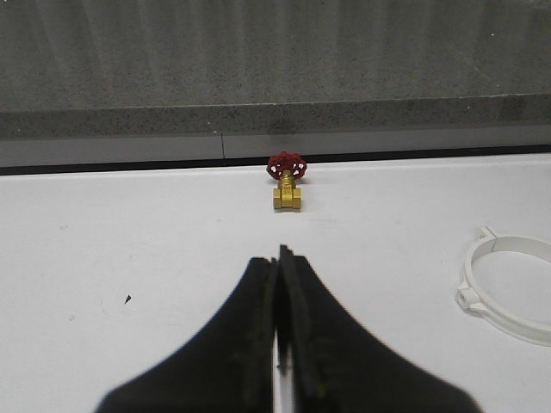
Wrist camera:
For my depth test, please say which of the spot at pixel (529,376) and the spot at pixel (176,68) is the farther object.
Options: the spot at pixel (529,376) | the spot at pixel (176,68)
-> the spot at pixel (176,68)
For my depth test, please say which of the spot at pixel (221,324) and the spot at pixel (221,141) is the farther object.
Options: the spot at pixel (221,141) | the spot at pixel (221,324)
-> the spot at pixel (221,141)
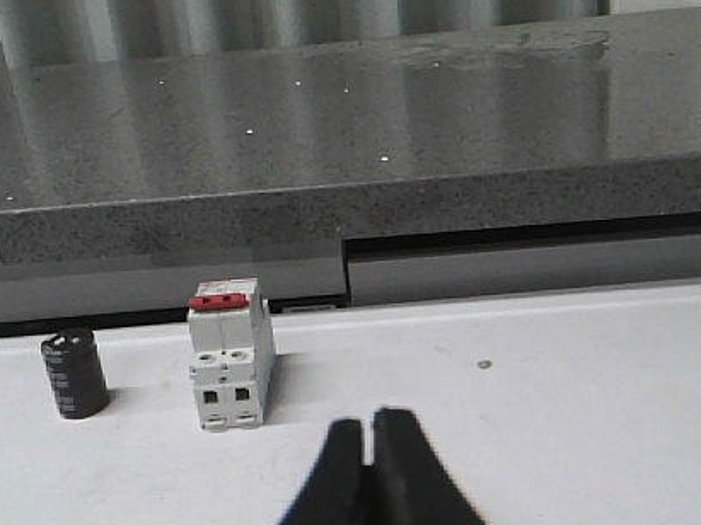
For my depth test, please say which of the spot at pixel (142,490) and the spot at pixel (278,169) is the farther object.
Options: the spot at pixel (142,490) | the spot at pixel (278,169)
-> the spot at pixel (278,169)
